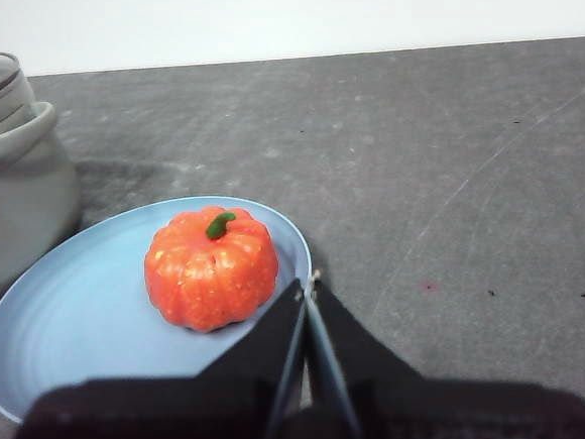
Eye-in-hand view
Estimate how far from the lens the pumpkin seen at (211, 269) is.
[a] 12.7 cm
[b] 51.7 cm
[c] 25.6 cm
c
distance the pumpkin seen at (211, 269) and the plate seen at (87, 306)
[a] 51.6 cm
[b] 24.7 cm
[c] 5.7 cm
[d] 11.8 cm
d
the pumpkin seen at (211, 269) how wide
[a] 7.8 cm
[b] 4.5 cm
a
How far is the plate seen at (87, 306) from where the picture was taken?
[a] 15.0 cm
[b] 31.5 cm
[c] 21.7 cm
b
